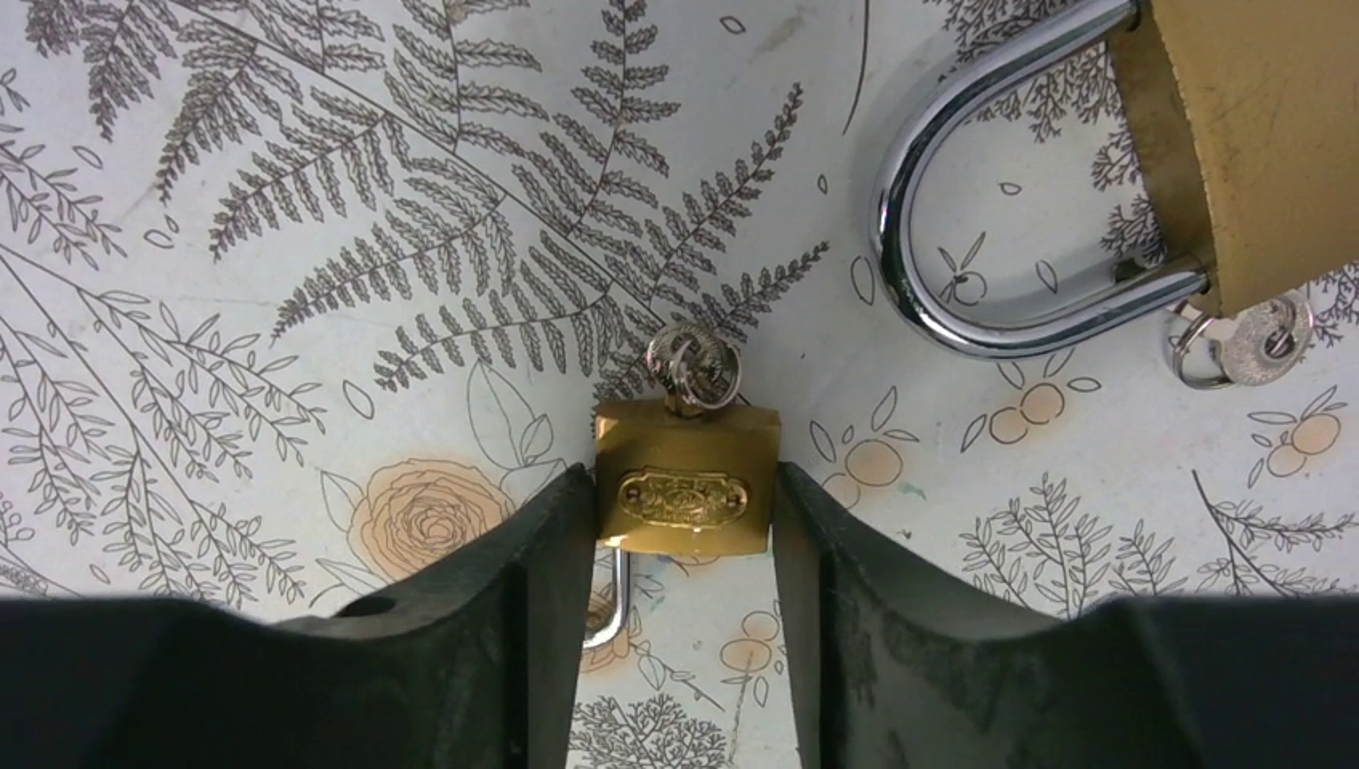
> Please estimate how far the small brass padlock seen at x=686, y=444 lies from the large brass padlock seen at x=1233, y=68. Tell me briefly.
10.6 centimetres
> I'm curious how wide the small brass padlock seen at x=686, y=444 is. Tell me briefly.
Roughly 3.6 centimetres.
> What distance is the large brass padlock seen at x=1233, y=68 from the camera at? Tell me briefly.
Depth: 10.3 centimetres.
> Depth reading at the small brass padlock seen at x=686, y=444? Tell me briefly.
About 13.5 centimetres from the camera.
